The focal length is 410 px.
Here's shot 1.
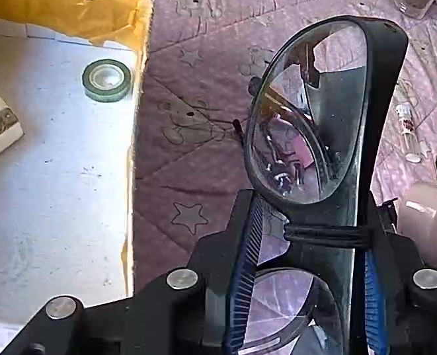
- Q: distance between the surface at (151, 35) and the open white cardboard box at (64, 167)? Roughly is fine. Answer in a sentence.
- The segment joining the surface at (151, 35) and the open white cardboard box at (64, 167) has a length of 19 centimetres.
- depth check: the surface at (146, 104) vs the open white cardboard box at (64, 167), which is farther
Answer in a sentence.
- Checking the surface at (146, 104) against the open white cardboard box at (64, 167), the farther from the camera turns out to be the surface at (146, 104).
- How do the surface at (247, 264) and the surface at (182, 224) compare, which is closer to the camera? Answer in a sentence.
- Of the surface at (247, 264) and the surface at (182, 224), the lower depth value goes to the surface at (247, 264).
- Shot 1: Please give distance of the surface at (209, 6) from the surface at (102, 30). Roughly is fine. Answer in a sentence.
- The actual distance between the surface at (209, 6) and the surface at (102, 30) is close to 16 centimetres.
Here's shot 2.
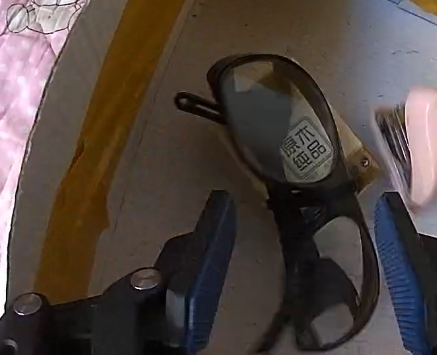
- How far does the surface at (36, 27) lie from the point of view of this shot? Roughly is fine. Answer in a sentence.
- Looking through the camera, the surface at (36, 27) is about 21 centimetres away.
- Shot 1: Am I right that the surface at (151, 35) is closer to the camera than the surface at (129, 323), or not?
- no
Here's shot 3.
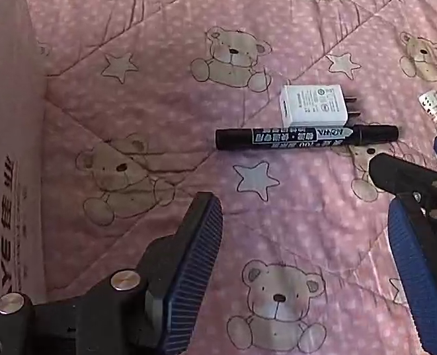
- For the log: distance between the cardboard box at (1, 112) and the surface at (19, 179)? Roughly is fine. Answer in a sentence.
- A straight line from the cardboard box at (1, 112) to the surface at (19, 179) would be 4 centimetres long.
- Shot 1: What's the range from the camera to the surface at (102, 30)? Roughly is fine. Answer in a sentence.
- From where the picture was taken, the surface at (102, 30) is about 38 centimetres away.
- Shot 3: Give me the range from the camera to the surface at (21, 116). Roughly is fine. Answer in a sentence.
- Seen from the camera, the surface at (21, 116) lies at a depth of 21 centimetres.
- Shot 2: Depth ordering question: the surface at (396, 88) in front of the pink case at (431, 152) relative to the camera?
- no
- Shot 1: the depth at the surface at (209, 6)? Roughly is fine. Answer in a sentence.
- The distance between the camera and the surface at (209, 6) comes out to 48 centimetres.
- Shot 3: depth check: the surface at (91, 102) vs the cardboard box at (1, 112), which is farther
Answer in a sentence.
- Ranking the surface at (91, 102) and the cardboard box at (1, 112) by depth, the farther comes out as the surface at (91, 102).
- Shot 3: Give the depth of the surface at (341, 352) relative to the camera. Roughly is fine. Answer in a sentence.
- In camera coordinates, the surface at (341, 352) has a depth of 23 centimetres.
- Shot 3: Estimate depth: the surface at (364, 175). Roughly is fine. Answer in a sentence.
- Measured from the camera, the surface at (364, 175) is 28 centimetres away.
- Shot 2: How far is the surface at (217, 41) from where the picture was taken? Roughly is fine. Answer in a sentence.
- Relative to the camera, the surface at (217, 41) sits at a depth of 21 centimetres.
